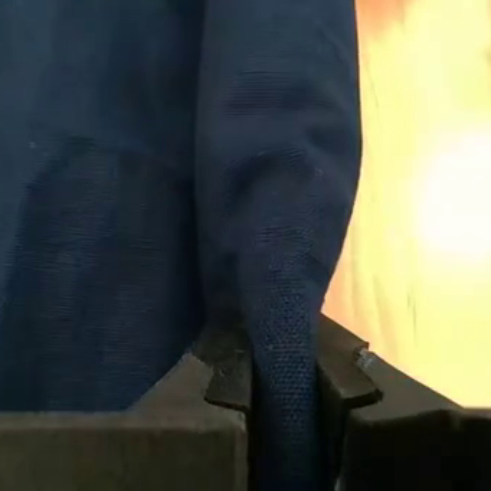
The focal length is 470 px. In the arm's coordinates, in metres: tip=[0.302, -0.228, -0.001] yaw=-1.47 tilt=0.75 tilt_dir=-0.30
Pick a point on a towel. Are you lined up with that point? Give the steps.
Towel: pixel (272, 340)
Going straight down, the gripper lands at: (257, 319)
Gap right in the picture ≈ -0.010 m (as if seen from straight overhead; perspective puts the point's pixel right of the landing spot)
Gap up in the picture ≈ -0.009 m
Picture right, in the arm's axes = (cos(yaw), sin(yaw)) = (cos(-1.47), sin(-1.47)) = (0.101, -0.995)
Picture up, in the arm's axes = (-sin(yaw), cos(yaw)) = (0.995, 0.101)
Move = gap right × picture right + gap up × picture up = -0.010 × (0.101, -0.995) + (-0.009) × (0.995, 0.101) = (-0.010, 0.009) m
New position = tip + move = (0.302, -0.228) + (-0.010, 0.009) = (0.292, -0.219) m
Distance to move = √((-0.010)² + 0.009²) = 0.013 m
Lined up (within 0.02 m)? 0.013 < 0.02, so yes
